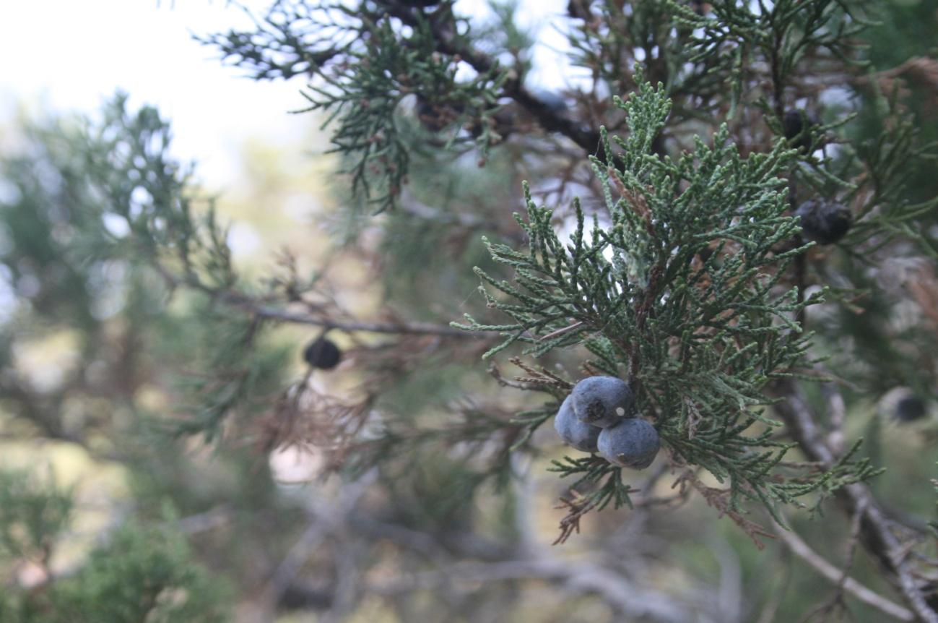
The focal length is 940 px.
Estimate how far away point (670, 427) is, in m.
0.166
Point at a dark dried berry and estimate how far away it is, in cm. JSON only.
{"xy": [824, 220], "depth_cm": 18.7}
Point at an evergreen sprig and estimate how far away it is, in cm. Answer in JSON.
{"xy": [675, 302], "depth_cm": 15.9}
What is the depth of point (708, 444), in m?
0.163
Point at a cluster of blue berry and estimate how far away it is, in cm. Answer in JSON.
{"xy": [607, 423], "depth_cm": 15.7}
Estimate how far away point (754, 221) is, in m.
0.159
